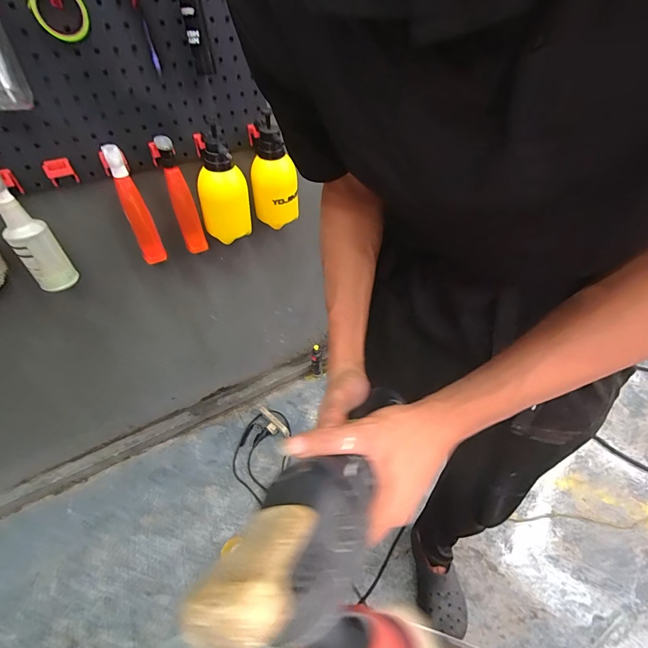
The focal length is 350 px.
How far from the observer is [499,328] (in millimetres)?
386

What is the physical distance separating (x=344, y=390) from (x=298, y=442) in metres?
0.100

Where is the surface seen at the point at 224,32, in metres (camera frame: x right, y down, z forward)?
(-0.238, -0.694, 0.828)

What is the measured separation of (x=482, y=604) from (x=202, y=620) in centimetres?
106.1

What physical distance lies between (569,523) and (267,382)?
43.91 inches

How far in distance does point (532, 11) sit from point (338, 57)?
107 millimetres

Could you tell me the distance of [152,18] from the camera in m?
0.743

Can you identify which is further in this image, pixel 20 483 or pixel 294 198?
pixel 20 483

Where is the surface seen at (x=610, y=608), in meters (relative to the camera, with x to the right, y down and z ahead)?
(0.740, 0.735, 0.898)

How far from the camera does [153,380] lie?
125.9 centimetres

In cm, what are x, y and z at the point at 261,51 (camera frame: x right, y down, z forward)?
(-4.3, -18.8, 23.9)

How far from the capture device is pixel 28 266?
79.3 centimetres

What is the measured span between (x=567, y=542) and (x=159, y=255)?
4.657ft

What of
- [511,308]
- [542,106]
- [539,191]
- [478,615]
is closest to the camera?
[542,106]

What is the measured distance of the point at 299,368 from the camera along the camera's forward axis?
4.892ft

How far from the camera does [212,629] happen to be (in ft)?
0.533

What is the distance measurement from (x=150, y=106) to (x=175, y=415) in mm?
999

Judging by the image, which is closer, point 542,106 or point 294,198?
point 542,106

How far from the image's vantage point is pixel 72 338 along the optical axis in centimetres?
105.0

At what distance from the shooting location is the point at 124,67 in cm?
76.3

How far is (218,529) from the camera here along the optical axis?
106.6 cm

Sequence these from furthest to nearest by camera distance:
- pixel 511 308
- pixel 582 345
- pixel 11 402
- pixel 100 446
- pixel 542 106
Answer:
1. pixel 100 446
2. pixel 11 402
3. pixel 511 308
4. pixel 582 345
5. pixel 542 106

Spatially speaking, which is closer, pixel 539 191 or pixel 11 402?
pixel 539 191
